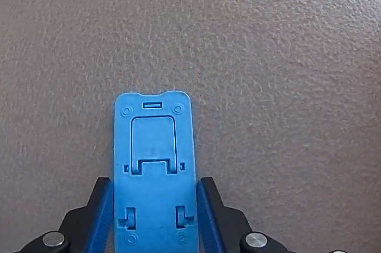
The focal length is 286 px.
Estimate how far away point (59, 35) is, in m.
0.168
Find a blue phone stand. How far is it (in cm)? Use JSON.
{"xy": [153, 161], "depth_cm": 12.6}
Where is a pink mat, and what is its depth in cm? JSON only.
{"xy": [245, 14], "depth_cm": 15.0}
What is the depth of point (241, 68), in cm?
14.1
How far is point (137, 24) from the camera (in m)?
0.160
